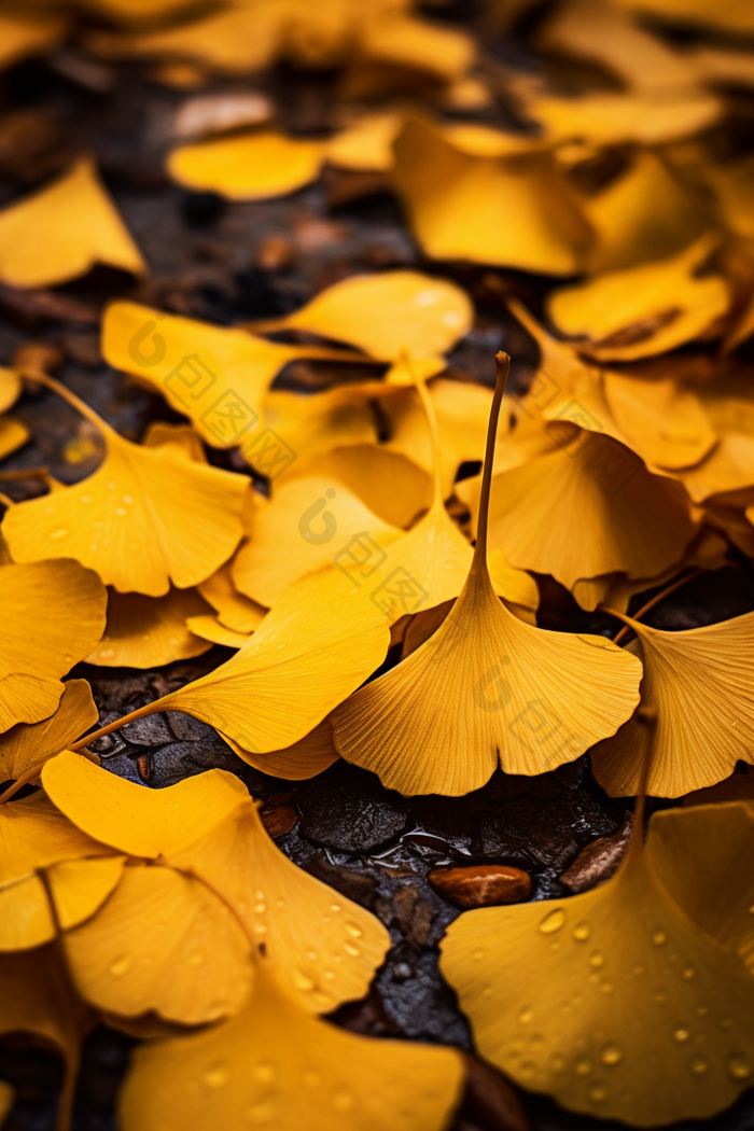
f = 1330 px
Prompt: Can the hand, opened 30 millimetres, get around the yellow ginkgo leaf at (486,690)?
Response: No

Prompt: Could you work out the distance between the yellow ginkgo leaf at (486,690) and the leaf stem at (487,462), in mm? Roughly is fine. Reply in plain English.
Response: roughly 46 millimetres

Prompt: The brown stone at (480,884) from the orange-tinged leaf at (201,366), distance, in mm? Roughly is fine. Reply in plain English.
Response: Best guess: 158 millimetres.

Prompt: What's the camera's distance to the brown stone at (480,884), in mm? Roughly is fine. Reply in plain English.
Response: I'd estimate 270 millimetres.

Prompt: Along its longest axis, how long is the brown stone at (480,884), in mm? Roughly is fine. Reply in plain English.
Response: It comes to about 20 millimetres.

